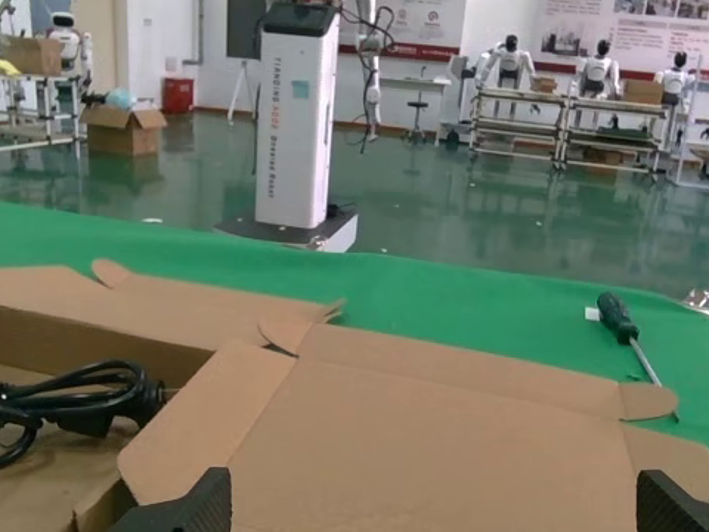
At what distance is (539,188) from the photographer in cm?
493.4

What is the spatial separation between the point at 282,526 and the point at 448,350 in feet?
0.878

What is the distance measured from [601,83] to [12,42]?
5176 millimetres

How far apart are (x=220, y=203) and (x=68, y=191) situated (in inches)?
40.29

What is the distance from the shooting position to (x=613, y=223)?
412.4cm

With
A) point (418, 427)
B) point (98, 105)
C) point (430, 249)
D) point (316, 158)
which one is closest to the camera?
point (418, 427)

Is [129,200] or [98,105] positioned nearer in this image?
[129,200]

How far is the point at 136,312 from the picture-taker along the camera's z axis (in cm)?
56.0

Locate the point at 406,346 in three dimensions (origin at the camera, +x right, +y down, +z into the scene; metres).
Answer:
(0.048, 0.073, 0.530)

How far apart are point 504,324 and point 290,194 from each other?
6.573 ft

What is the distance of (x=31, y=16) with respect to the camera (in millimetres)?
5222

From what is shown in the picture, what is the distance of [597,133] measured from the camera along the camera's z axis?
5.610 m

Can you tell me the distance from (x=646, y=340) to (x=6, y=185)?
4319mm

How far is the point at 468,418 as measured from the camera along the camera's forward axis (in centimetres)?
41.6

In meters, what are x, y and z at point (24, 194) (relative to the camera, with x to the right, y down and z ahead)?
(-2.127, -0.466, 3.827)

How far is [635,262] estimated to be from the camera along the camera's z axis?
3375 millimetres

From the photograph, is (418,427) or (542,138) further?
(542,138)

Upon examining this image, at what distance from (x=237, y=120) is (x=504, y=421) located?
6756 millimetres

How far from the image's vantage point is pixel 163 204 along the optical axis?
3878mm

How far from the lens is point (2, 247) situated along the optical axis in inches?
30.45

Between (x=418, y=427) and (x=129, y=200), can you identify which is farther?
(x=129, y=200)

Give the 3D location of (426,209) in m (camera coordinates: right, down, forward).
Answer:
(0.516, -0.410, 4.128)

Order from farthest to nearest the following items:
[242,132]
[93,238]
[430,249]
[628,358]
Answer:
[242,132] > [430,249] > [93,238] > [628,358]
